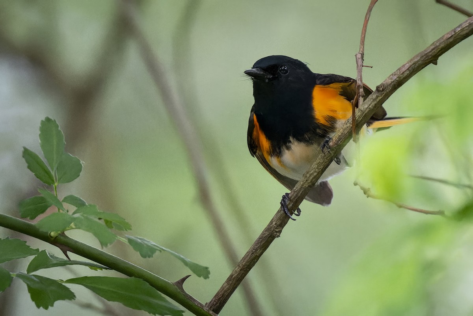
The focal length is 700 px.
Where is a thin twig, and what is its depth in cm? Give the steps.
Location: (397, 204)
Endpoints: (353, 184), (444, 215)
Apparent size = √((444 − 353)² + (215 − 184)²) = 96 px
Actual size ≈ 4.3 cm
Distance from the camera = focal length × actual size ÷ apparent size = 700 × 4.3 ÷ 96 = 31.4 cm
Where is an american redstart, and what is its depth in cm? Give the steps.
Location: (301, 120)
Endpoints: (291, 58), (312, 201)
Apparent size = √((312 − 291)² + (201 − 58)²) = 145 px
Actual size ≈ 8.1 cm
Distance from the camera = focal length × actual size ÷ apparent size = 700 × 8.1 ÷ 145 = 39.1 cm
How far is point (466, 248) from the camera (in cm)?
29.6
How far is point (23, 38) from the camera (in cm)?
53.3
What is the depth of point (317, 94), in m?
0.390
